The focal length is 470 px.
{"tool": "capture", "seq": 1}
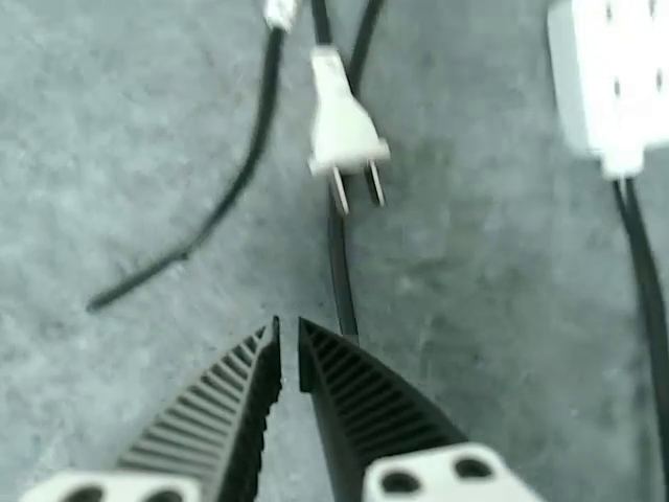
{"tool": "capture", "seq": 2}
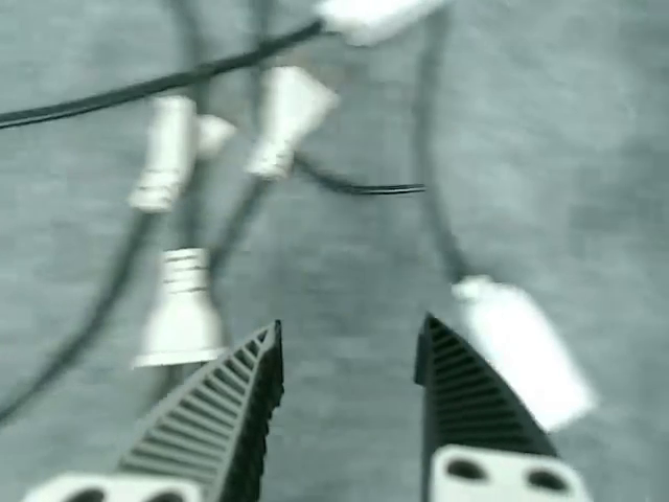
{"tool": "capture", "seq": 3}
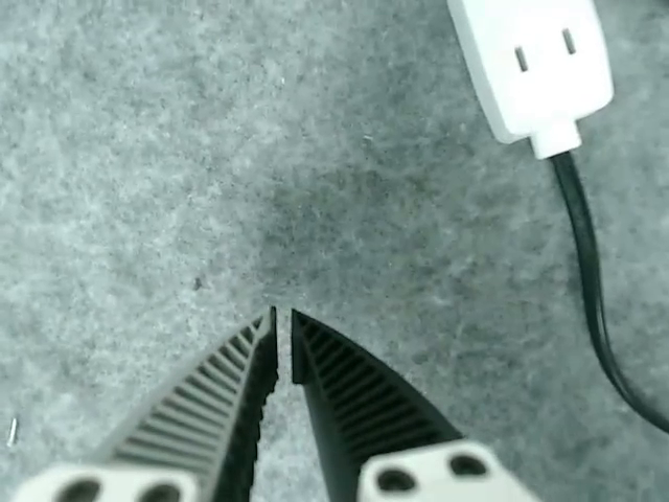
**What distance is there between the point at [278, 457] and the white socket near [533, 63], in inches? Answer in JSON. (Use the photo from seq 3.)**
{"value_in": 4.7}

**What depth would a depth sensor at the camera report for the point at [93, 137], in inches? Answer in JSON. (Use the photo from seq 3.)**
{"value_in": 5.1}

